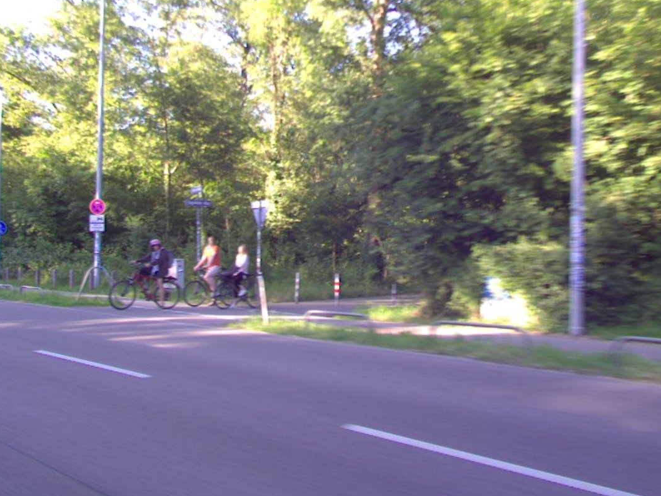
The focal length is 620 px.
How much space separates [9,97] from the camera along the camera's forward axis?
52.4 m

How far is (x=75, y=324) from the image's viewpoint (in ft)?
40.5

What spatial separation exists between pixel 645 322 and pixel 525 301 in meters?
2.20

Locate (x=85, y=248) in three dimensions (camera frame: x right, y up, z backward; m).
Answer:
(-12.80, -0.01, -33.68)

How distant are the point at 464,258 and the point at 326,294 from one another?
909 centimetres

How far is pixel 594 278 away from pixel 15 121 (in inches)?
1990

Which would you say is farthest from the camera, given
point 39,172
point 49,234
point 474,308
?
point 39,172

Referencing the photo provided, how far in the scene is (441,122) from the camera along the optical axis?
13850 millimetres

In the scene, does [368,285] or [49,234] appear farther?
[49,234]

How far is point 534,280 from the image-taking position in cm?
1166

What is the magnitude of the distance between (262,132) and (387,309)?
17153mm

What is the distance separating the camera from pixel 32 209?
3248cm

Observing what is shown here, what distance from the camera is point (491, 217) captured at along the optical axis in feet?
41.2

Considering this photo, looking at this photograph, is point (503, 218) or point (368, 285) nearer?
point (503, 218)

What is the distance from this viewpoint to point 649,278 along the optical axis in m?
11.1

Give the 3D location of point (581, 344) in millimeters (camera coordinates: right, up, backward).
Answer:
(3882, -1439, -9407)

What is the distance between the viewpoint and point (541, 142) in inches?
490

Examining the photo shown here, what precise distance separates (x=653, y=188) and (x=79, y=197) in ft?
92.0

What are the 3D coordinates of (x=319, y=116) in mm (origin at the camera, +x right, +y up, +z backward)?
(-381, 5103, -24878)

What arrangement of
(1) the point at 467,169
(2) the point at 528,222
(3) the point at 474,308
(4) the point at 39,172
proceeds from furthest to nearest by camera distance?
(4) the point at 39,172 > (1) the point at 467,169 > (3) the point at 474,308 > (2) the point at 528,222

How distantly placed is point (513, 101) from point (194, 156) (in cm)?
1678

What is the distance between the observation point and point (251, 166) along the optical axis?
106 ft

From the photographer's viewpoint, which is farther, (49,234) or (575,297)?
(49,234)
